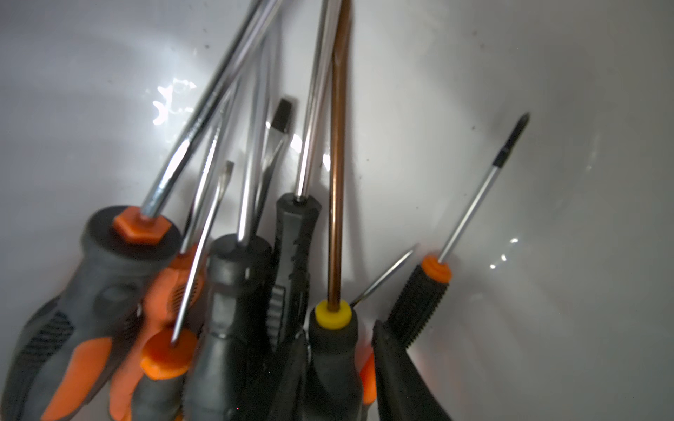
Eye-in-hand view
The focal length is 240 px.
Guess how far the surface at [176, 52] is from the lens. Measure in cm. 7.0cm
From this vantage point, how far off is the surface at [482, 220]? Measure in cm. 8.8cm
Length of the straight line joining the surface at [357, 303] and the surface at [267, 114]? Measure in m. 0.081m
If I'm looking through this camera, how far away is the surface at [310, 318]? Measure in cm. 9.1cm
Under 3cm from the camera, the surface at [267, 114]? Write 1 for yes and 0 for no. 0
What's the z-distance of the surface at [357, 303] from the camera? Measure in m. 0.107m
